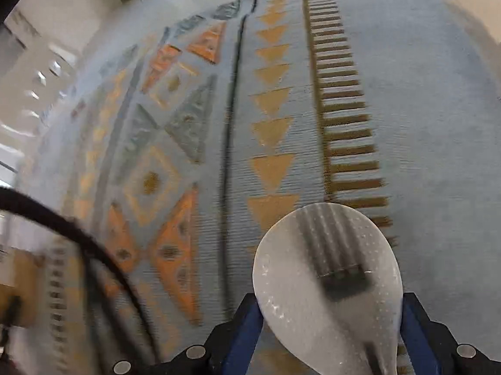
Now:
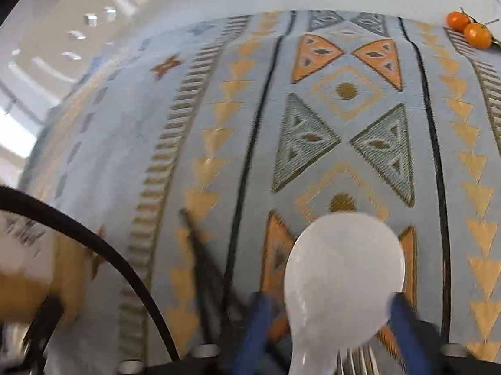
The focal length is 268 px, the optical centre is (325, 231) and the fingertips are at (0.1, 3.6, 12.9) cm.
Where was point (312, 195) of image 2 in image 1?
[133, 180]
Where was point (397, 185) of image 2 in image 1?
[190, 149]
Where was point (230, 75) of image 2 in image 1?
[108, 104]
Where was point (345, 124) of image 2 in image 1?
[165, 112]
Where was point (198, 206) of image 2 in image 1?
[81, 211]
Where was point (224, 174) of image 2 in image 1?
[94, 183]
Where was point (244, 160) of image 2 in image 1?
[102, 168]
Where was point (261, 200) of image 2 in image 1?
[109, 195]
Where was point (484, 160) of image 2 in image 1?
[288, 92]
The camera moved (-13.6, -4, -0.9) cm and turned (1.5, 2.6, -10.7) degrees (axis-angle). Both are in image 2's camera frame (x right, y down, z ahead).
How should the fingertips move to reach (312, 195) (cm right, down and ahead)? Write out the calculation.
Match in image 1: (133, 180)
Lens distortion: too large to triangulate
Depth by eye ≈ 16.8 cm
Right of the camera = (x − centre x) × depth / focal length = (312 − 325) × 16.8 / 268 = -0.8 cm
Down from the camera = (y − centre y) × depth / focal length = (195 − 231) × 16.8 / 268 = -2.3 cm
From the fingertips = (right, down, depth) − fingertips = (-0.8, -2.3, 16.8) − (0.1, 3.6, 12.9) = (-0.9, -5.9, 3.9) cm
Between the fingers? no
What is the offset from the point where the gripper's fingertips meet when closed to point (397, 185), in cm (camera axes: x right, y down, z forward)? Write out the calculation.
Match in image 1: (190, 149)
Lens distortion: too large to triangulate
Depth by eye ≈ 16.8 cm
Right of the camera ≈ 4.7 cm
Down from the camera ≈ -3.0 cm
From the fingertips = (right, down, depth) − fingertips = (4.7, -3.0, 16.8) − (0.1, 3.6, 12.9) = (4.6, -6.6, 3.9) cm
Between the fingers? no
